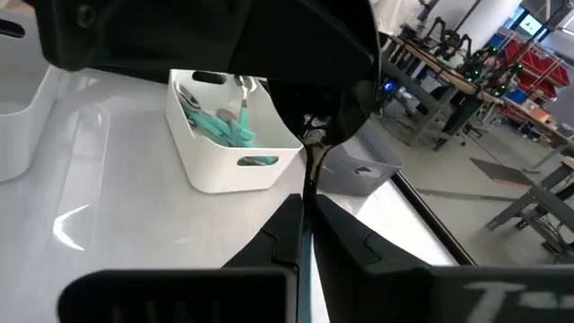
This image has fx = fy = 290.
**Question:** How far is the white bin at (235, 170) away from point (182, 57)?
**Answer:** 0.269 m

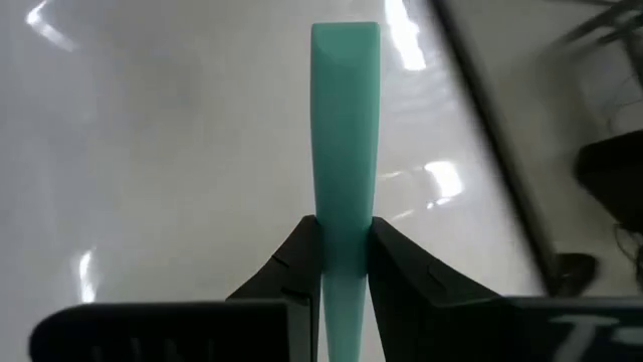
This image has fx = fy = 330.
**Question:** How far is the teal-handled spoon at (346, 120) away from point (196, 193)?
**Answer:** 0.186 m

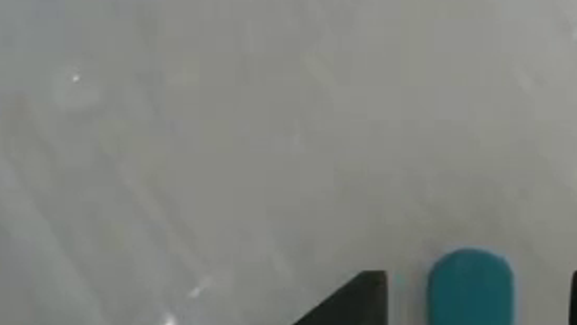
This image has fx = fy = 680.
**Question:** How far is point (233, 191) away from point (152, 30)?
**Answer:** 0.039 m

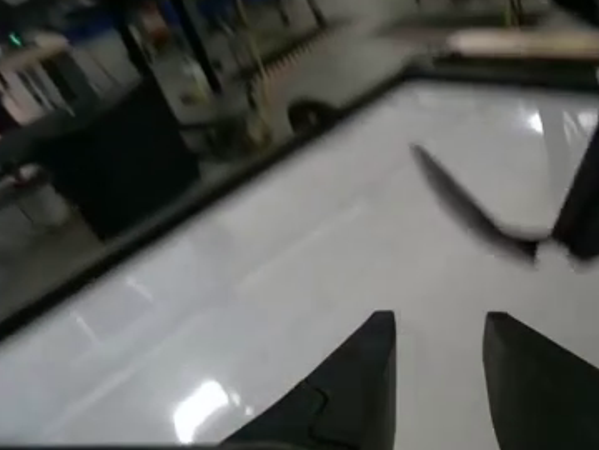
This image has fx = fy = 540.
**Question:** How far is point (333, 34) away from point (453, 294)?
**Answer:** 4.821 m

